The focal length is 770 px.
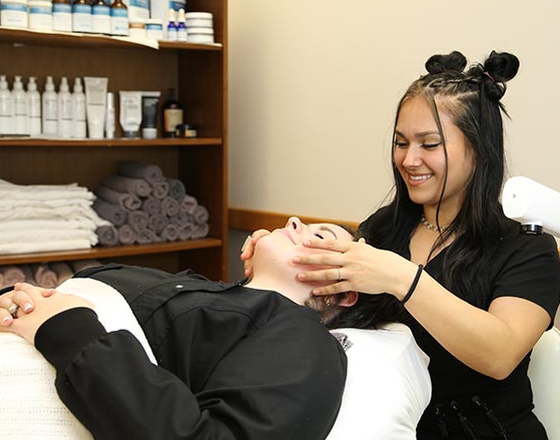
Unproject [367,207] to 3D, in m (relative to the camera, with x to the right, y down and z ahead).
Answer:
(0.31, -0.04, 2.70)

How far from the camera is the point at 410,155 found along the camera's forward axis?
5.27ft

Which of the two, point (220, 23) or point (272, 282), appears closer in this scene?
point (272, 282)

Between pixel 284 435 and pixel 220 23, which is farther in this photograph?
pixel 220 23

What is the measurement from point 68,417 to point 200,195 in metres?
2.32

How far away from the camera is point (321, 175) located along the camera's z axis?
2900mm

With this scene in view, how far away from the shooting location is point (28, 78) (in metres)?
2.96

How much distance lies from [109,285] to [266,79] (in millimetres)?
1978

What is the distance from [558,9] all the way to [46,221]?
6.17ft

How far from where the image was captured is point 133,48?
10.1ft

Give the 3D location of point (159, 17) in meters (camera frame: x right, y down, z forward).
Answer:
(-0.48, -0.80, 3.02)

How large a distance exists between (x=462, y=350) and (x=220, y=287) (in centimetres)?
44

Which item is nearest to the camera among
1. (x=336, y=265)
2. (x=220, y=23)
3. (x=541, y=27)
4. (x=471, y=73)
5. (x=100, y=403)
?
(x=100, y=403)

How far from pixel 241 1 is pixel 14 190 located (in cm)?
127

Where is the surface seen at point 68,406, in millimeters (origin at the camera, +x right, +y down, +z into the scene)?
(-276, 243, 999)

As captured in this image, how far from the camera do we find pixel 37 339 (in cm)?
105

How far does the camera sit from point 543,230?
1.11 metres

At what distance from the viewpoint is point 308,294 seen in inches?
57.5

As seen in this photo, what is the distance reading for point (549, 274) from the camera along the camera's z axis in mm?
1498

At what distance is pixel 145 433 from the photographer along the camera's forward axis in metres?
0.94

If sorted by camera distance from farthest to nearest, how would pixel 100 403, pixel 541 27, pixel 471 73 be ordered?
pixel 541 27, pixel 471 73, pixel 100 403

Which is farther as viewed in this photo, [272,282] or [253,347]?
[272,282]

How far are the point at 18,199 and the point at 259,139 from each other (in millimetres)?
1015
